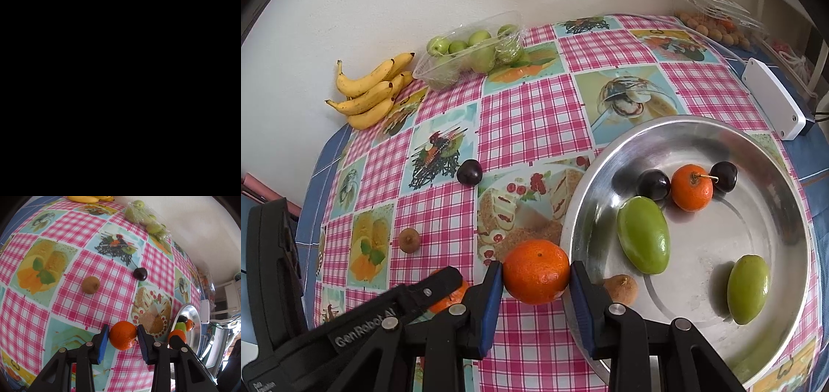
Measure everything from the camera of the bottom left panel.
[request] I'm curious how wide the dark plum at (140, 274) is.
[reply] Best guess: 2.8 cm.
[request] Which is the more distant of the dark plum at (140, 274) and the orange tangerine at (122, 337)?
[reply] The dark plum, I'd say.
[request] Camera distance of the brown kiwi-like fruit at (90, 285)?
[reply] I'd say 11.7 cm.
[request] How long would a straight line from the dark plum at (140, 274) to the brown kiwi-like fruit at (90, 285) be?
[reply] Just about 9.2 cm.
